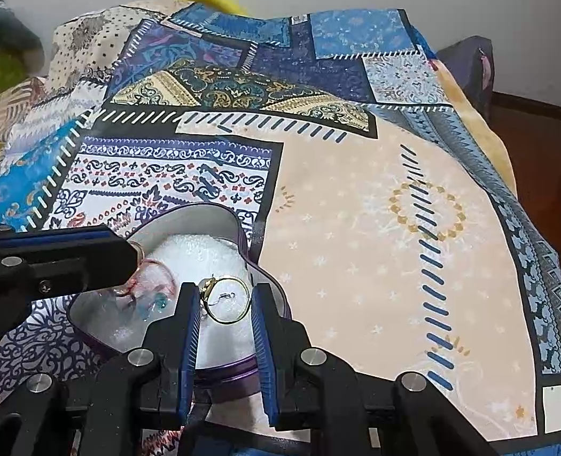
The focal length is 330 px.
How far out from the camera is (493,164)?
0.341 metres

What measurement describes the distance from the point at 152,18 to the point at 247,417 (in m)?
0.649

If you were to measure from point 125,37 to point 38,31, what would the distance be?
1.301 metres

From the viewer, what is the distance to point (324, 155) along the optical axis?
0.768ft

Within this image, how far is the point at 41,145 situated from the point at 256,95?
202 mm

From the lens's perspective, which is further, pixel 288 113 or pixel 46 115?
pixel 46 115

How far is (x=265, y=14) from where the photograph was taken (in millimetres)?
1138

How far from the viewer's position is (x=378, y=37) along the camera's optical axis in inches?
20.47

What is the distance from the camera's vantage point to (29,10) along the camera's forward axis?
0.985 meters

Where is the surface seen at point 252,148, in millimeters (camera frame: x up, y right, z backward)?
(57, -19, -235)

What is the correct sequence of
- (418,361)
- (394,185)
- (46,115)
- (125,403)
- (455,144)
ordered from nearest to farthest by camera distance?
(125,403) → (418,361) → (394,185) → (455,144) → (46,115)

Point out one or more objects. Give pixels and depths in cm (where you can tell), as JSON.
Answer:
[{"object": "gold ring", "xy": [225, 301]}, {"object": "foam", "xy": [199, 253], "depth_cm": 17.0}]

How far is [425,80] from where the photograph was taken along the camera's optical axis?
46.0 cm

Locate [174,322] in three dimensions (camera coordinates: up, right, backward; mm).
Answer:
(-29, -31, -92)

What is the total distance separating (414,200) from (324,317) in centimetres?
10.2

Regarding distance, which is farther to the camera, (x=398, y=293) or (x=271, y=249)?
(x=271, y=249)

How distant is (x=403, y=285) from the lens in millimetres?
165

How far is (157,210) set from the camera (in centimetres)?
20.8
